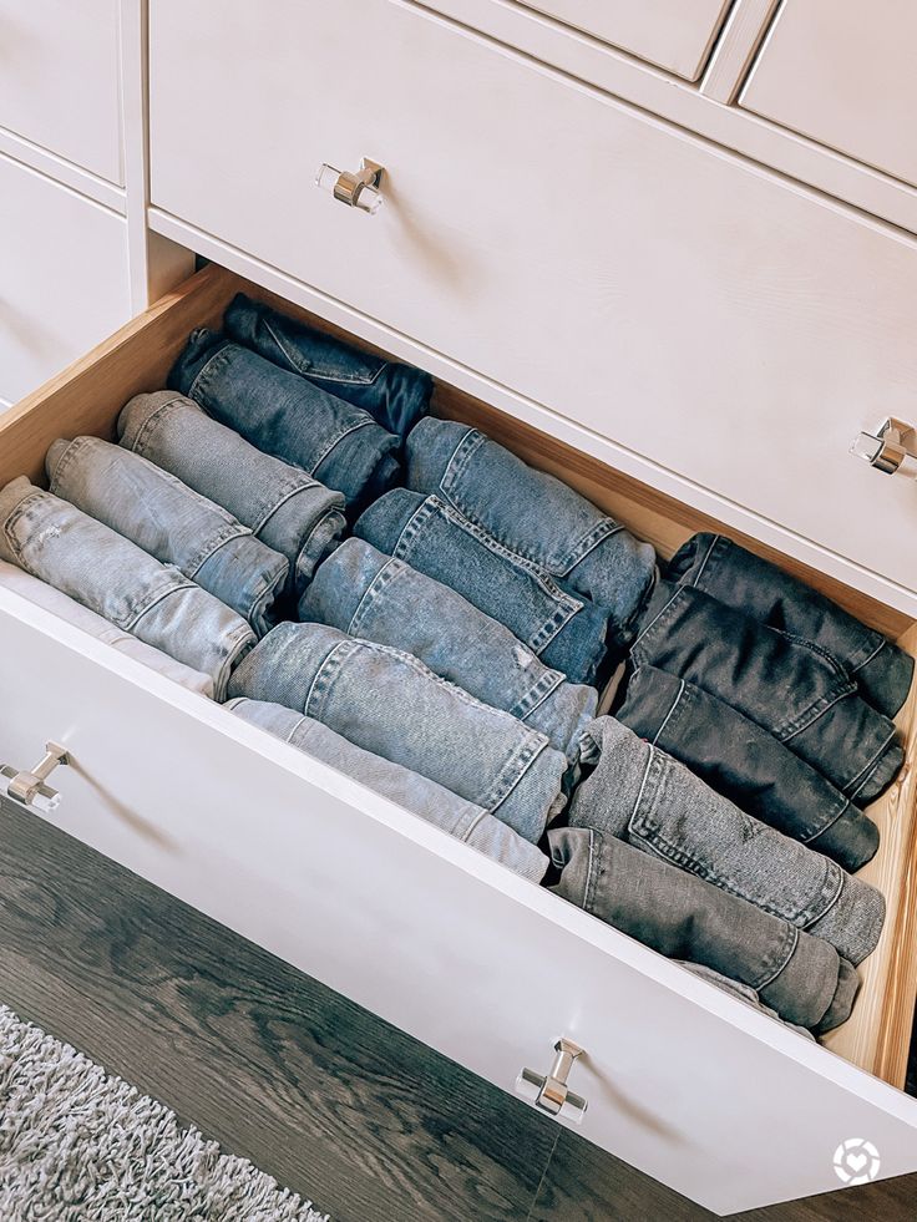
If I'm looking through this camera, how far away is the dark wash jeans near (703, 927)? Use cm. Use a full sentence. From the look of it, the dark wash jeans near (703, 927) are 106cm from the camera.
Report the point-to-point distance between the spot at (521, 690) and the light wash jeans near (409, 720). Use cm. Use a full sentence. Between the spot at (521, 690) and the light wash jeans near (409, 720), the distance is 8cm.
Find the depth of the spot at (844, 757). Use cm. Use a full sentence. The distance from the camera to the spot at (844, 757) is 115cm.
Estimate the distance between the camera and the light wash jeans near (409, 720). Use cm. Use a full sentence. Relative to the camera, the light wash jeans near (409, 720) sit at a depth of 110cm.
The spot at (521, 690) is how far from the camera? Use cm. Use a full sentence. In camera coordinates, the spot at (521, 690) has a depth of 114cm.
How far are the dark wash jeans near (703, 927) and the spot at (607, 751) from each other? Use cm. Use a full sentence. The vector from the dark wash jeans near (703, 927) to the spot at (607, 751) has a length of 12cm.
Camera distance of the spot at (36, 260)? Use cm. Use a full sentence. The depth of the spot at (36, 260) is 126cm.
Compute the depth of the spot at (607, 751) in camera coordinates. Use cm. Use a full sentence. The photo places the spot at (607, 751) at a depth of 110cm.
